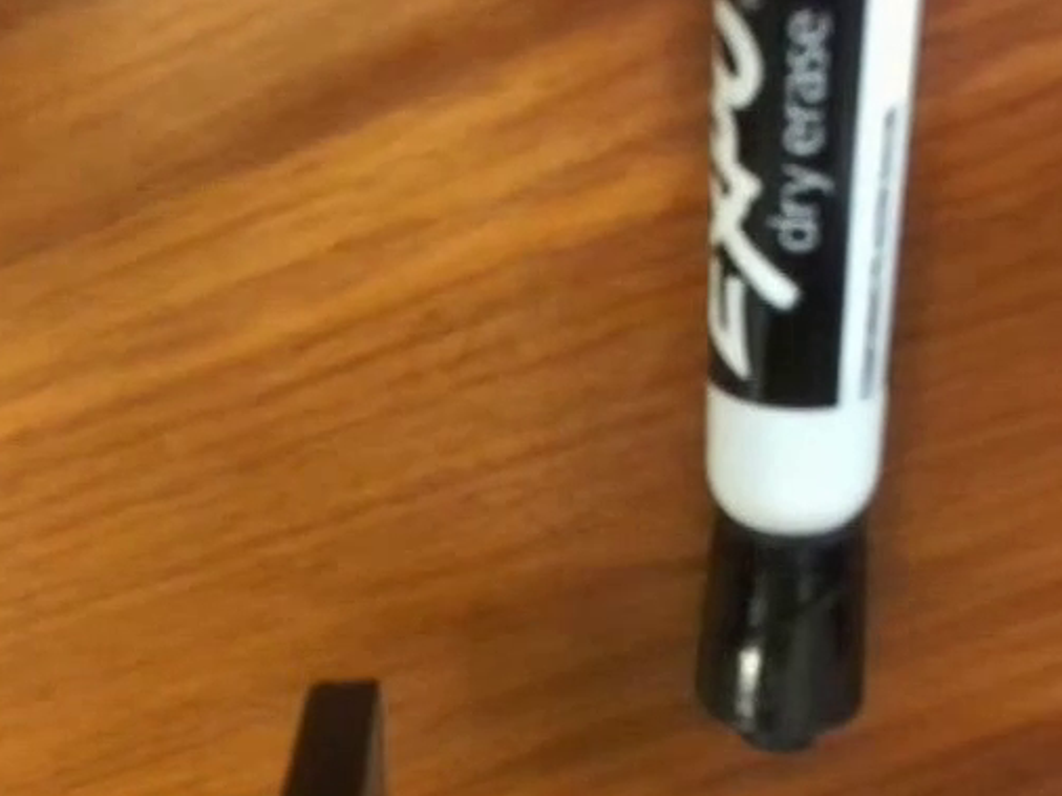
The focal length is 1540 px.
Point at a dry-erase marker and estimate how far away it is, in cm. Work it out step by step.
Pixel: (804, 217)
Endpoints: (707, 262), (898, 275)
Size in the image = √((898 − 707)² + (275 − 262)²) = 191 px
True size ≈ 1.8 cm
Distance = focal length × true size / size in the image = 1540 × 1.8 / 191 = 14.5 cm
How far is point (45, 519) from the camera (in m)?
0.182
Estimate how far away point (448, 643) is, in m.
0.185
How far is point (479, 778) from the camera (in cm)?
19.4
